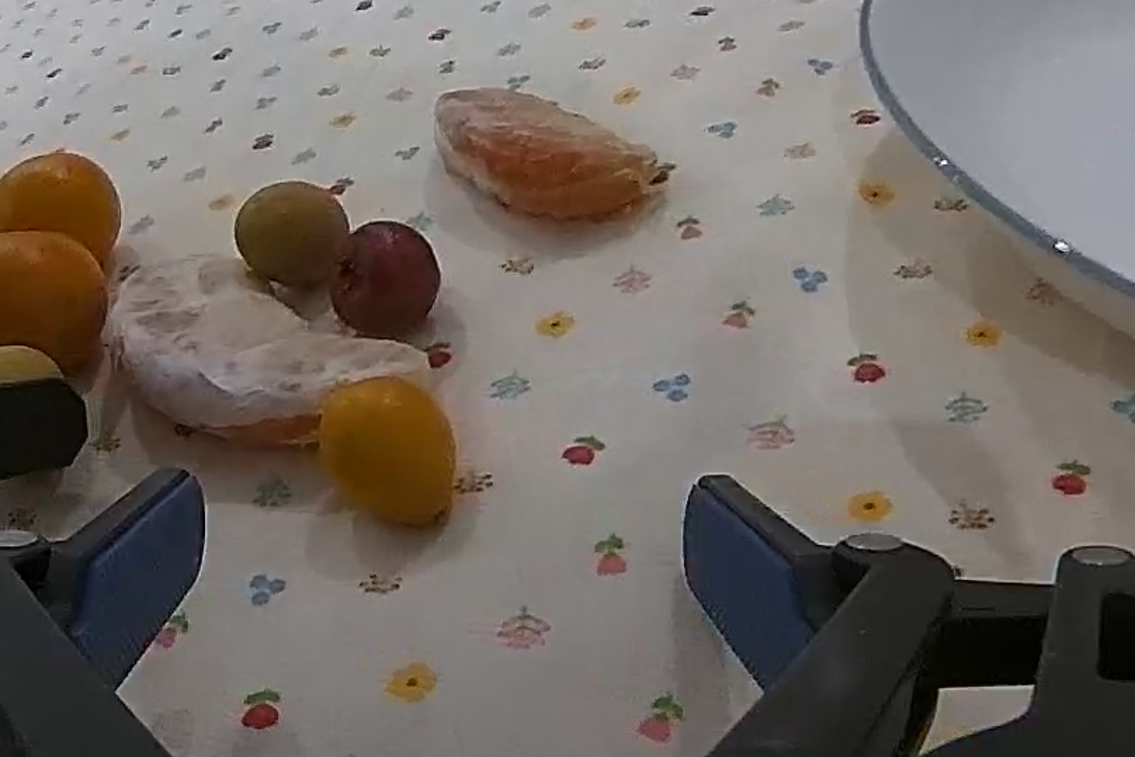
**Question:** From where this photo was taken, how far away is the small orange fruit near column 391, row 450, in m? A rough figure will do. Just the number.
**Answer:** 0.17

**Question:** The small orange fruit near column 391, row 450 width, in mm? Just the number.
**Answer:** 24

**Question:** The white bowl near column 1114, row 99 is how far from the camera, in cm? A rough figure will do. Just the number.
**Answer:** 21

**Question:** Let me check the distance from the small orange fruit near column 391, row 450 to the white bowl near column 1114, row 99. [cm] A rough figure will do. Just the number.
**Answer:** 19

